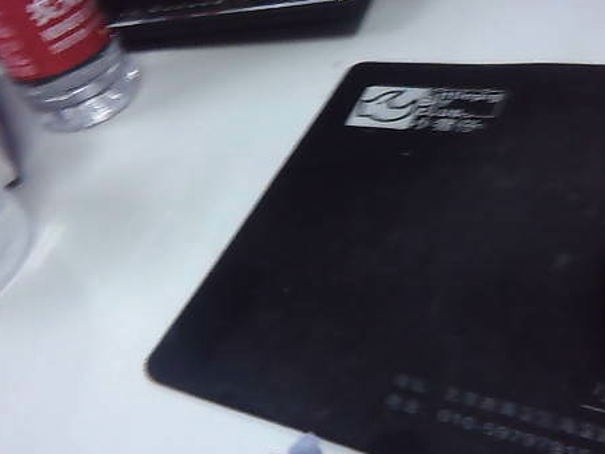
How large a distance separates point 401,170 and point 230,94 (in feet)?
0.440

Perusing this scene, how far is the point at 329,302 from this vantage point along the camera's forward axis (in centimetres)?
23.3

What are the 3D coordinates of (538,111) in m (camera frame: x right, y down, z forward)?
(0.109, -0.053, 0.275)

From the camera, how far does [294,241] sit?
26.1 centimetres

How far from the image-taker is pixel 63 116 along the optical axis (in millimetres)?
368

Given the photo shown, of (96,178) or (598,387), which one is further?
(96,178)

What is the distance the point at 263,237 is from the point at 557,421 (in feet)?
0.461

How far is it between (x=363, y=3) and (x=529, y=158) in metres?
0.180

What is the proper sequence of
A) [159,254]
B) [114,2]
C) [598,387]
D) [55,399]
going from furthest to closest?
[114,2] > [159,254] > [55,399] > [598,387]

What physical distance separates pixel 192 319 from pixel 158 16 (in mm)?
234

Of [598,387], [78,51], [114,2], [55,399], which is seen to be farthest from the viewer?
[114,2]

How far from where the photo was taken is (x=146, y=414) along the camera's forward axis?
0.731 ft

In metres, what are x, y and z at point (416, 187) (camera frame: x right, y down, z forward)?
(0.050, -0.017, 0.263)

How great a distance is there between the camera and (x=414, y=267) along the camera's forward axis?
0.232 meters

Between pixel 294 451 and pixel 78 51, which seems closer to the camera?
pixel 294 451

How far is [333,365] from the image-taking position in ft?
0.698

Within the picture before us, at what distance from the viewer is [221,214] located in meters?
0.288

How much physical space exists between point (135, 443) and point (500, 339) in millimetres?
131

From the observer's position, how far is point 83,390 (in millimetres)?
238

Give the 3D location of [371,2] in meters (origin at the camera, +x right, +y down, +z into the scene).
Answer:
(0.045, -0.147, 0.395)

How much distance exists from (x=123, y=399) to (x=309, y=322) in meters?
0.074

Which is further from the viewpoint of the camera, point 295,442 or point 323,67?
point 323,67

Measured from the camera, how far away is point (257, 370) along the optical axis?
0.723ft
